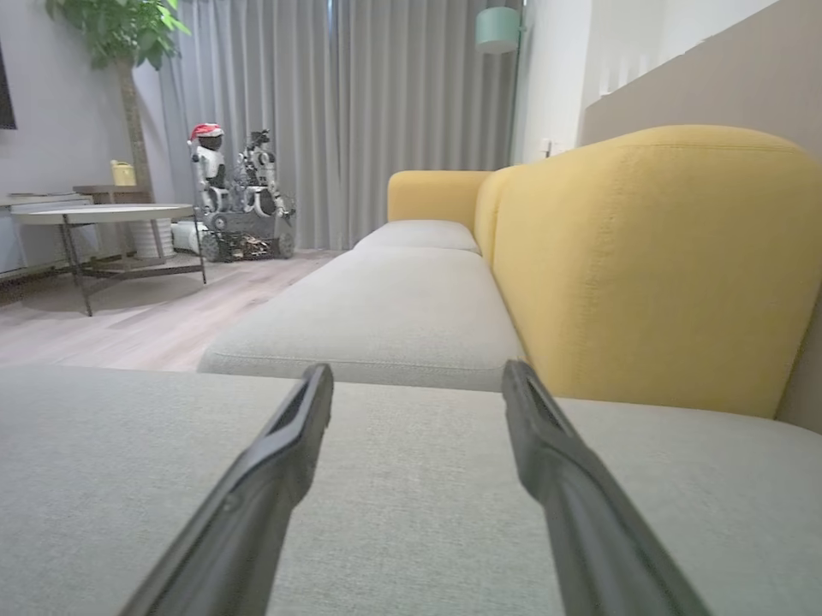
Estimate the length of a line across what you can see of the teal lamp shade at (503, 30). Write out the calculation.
Real size ≈ 27.9 cm
Endpoints: (476, 30), (519, 30)
Size in pixels = 519 − 476 = 43 px
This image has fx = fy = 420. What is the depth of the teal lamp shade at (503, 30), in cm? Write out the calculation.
Distance from the camera = focal length × real size / size in pixels = 420 × 27.9 / 43 = 272.5 cm
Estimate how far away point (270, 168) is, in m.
3.257
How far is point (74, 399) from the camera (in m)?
0.444
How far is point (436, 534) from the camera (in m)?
0.272
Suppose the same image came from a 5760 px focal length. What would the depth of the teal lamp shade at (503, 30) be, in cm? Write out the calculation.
Distance from the camera = focal length × real size / size in pixels = 5760 × 27.9 / 43 = 3737.3 cm
